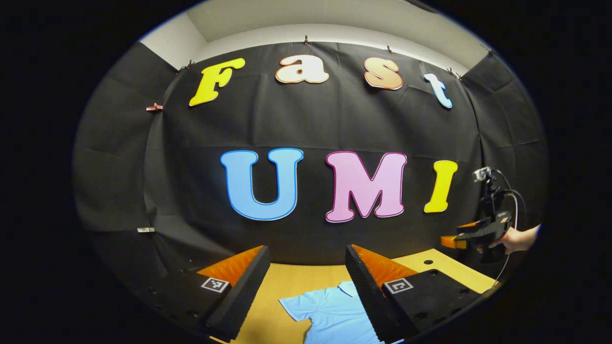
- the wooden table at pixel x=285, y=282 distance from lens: 0.528 metres
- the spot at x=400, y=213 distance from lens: 0.610 metres
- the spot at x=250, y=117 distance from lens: 0.603 metres
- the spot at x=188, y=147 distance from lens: 0.606 metres
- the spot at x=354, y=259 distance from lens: 0.108 metres
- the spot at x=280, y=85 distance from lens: 0.603 metres
